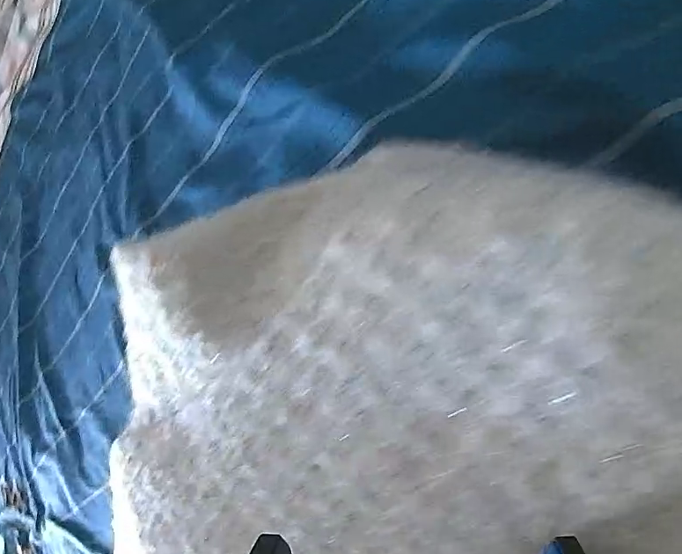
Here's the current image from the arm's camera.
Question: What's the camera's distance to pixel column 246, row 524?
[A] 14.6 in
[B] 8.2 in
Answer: [B]

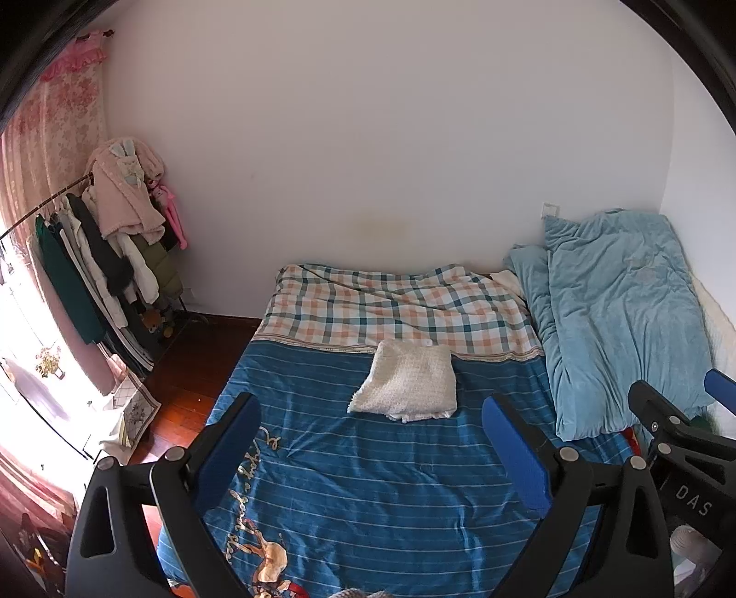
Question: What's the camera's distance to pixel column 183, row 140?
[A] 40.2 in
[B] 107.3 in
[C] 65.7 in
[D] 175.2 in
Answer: [A]

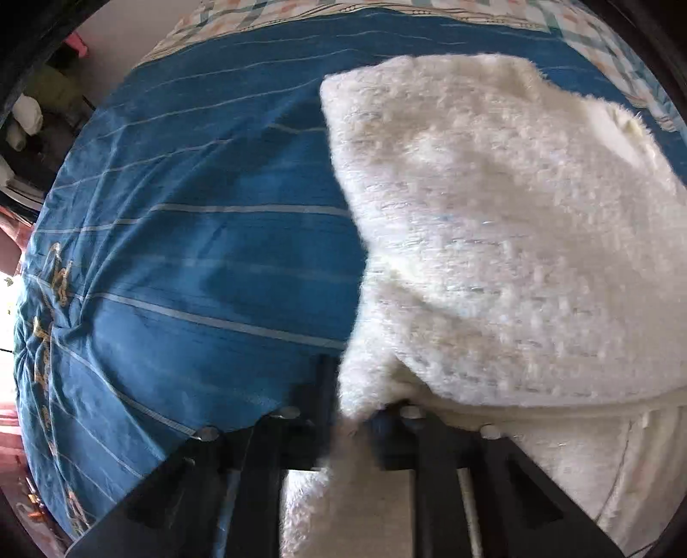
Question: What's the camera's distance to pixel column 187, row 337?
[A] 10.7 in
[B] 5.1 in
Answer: [B]

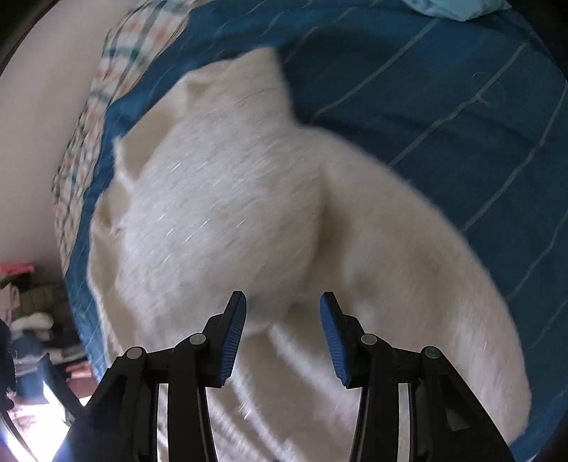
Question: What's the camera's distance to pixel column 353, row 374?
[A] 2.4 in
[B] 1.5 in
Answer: [A]

